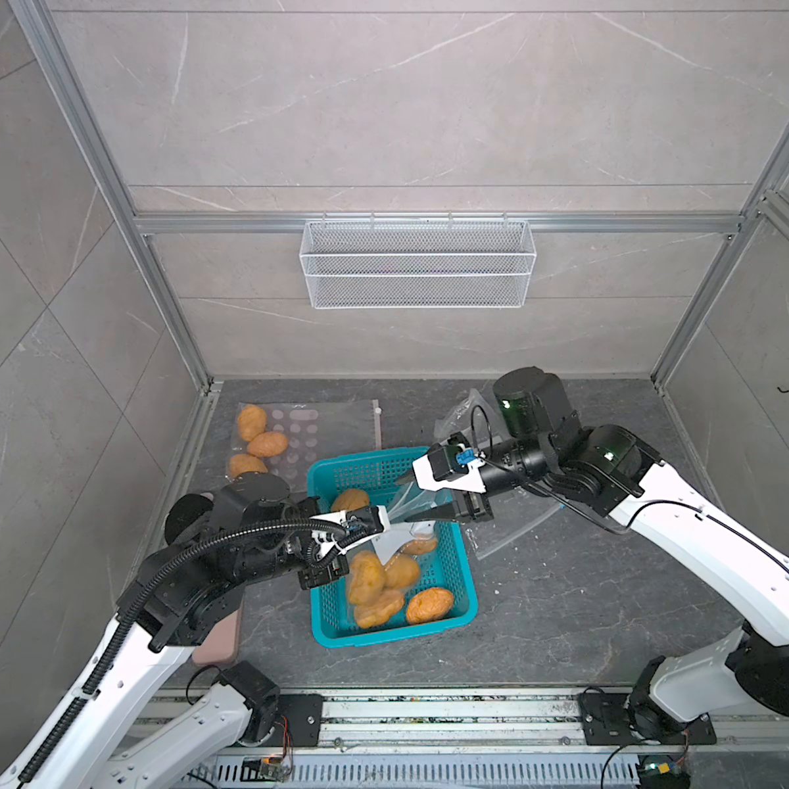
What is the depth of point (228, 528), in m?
0.46
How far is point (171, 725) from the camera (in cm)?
56.4
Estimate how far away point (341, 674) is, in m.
0.80
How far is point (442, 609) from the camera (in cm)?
81.0
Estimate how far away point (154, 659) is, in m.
0.40
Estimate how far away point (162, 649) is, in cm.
40.4
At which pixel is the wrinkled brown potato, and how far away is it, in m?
(252, 418), 1.085 m
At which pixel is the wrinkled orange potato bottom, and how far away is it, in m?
(430, 605), 0.809 m
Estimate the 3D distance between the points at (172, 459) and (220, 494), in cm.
78.8
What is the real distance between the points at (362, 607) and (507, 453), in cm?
43.7
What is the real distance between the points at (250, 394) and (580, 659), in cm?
93.1
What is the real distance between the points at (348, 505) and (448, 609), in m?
0.27
